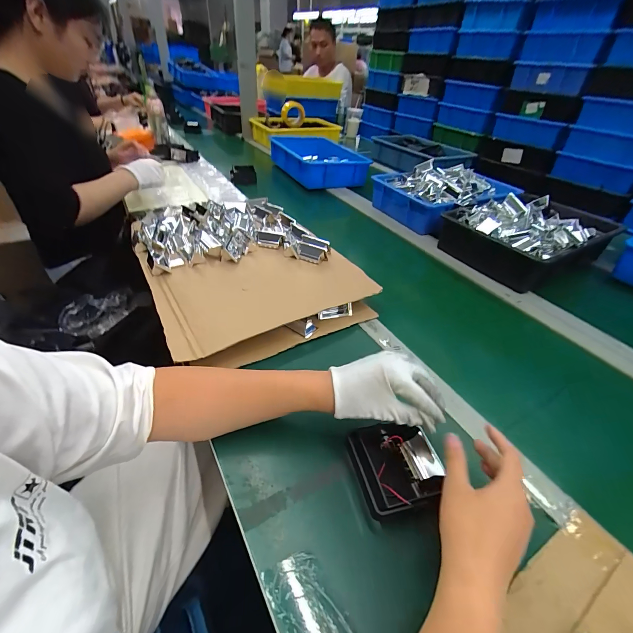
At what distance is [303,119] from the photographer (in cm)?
171.5

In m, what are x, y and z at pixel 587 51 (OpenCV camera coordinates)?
(0.936, -0.915, 1.096)

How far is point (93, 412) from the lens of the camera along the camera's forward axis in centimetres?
29.9

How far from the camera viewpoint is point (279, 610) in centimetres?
27.5

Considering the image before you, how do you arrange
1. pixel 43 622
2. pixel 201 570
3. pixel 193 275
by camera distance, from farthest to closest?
pixel 201 570 → pixel 193 275 → pixel 43 622

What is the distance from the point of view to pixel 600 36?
106.1 centimetres

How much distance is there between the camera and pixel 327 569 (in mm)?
299

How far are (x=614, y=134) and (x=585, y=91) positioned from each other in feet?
0.59

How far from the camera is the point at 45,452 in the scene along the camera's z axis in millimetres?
262

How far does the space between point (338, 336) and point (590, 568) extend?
393 mm

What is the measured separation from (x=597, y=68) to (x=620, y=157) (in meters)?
0.29

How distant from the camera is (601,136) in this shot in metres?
1.07

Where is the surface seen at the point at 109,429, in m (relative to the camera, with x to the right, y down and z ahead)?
(-0.206, 0.112, 0.312)

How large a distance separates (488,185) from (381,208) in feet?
1.19

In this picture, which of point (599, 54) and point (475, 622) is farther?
point (599, 54)

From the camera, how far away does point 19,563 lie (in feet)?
0.69

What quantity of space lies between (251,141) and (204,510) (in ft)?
5.58

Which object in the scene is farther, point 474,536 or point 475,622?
point 474,536

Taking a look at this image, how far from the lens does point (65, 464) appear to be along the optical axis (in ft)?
0.95

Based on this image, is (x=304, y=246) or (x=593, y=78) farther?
(x=593, y=78)

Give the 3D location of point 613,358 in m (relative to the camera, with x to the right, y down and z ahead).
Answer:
(0.553, 0.077, 0.594)

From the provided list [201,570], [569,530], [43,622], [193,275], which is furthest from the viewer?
[201,570]

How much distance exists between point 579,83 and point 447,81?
502mm
